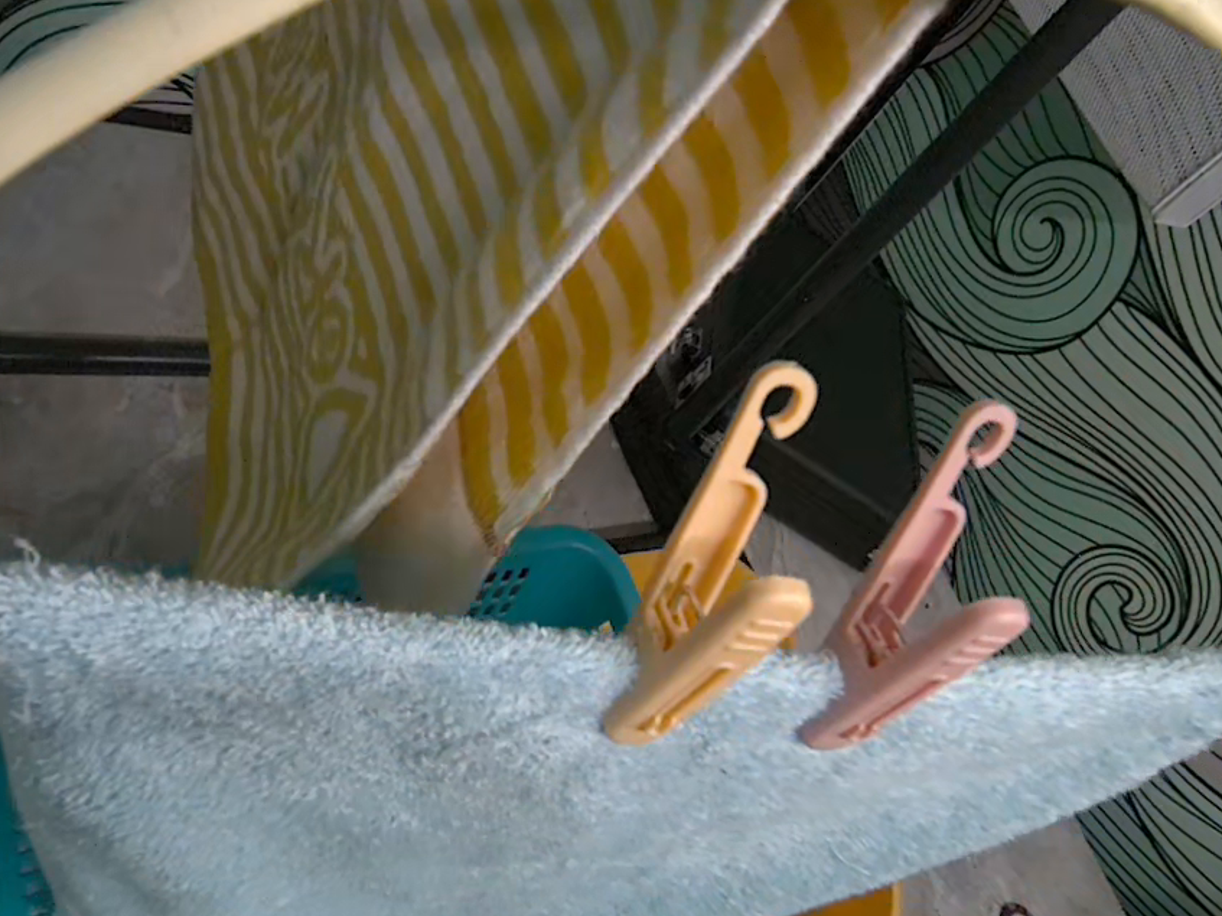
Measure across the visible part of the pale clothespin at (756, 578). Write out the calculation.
Real size ≈ 2.9 cm
Edges: (671, 536), (809, 605)
Size in pixels = √((809 - 671)² + (605 - 536)²) = 154 px
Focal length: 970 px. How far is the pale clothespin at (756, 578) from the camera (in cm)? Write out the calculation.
Distance from the camera = focal length × real size / size in pixels = 970 × 2.9 / 154 = 18.3 cm
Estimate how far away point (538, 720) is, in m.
0.20
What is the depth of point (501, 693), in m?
0.19
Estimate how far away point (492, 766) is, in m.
0.21
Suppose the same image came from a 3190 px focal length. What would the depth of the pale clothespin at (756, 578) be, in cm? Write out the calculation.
Distance from the camera = focal length × real size / size in pixels = 3190 × 2.9 / 154 = 60.1 cm
